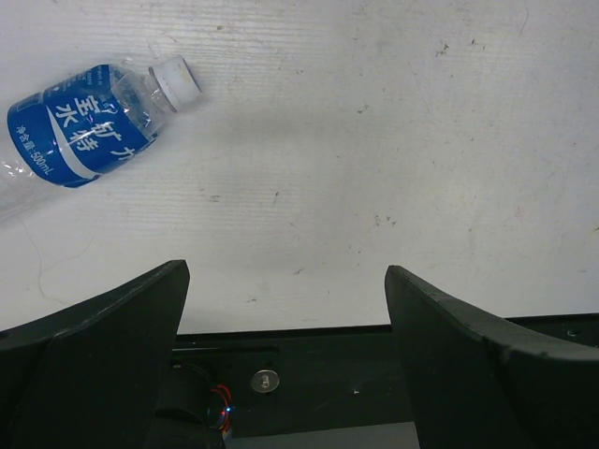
Prompt: Is point (193, 321) more than 700 mm from where the picture was taken?
Response: No

Prompt: Find the distance between point (568, 258) and the camera. (in millimetres) Number only.
Response: 391

Prompt: Distance of point (462, 340) from the lens in millimetres? Number only.
Response: 80

Prompt: If I'm looking through this camera, how far away is point (508, 431) in millimetres? Number only.
Response: 65

Prompt: Could you check which is nearer to the camera, point (213, 161) or point (265, 364)?
Response: point (213, 161)

